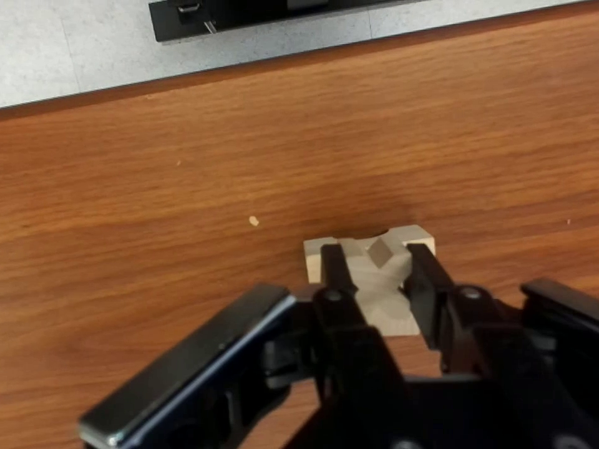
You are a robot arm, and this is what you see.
What distance is the spot at (512, 73) from the camera at, in cm? Round it. Format: JSON

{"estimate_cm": 22}

What distance is the spot at (534, 133) from the camera at, in cm? Round it. Format: JSON

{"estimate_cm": 23}

What distance is the spot at (1, 85) from the camera at, in cm? Round it. Format: JSON

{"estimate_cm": 95}

What distance is the spot at (53, 415) from the camera at, in cm? Round it. Format: JSON

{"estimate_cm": 26}

What distance is the spot at (13, 355) from the camera at, in cm? Round it. Format: JSON

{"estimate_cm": 25}

What distance is the spot at (229, 317) from the camera at, in cm? Round it. Format: JSON

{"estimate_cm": 12}

Say the depth of the spot at (219, 48). In cm, please. Round it. Format: JSON

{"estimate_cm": 95}

Please give distance of the spot at (1, 85) from the spot at (512, 73). In cm, please. Round it. Format: JSON

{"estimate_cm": 104}

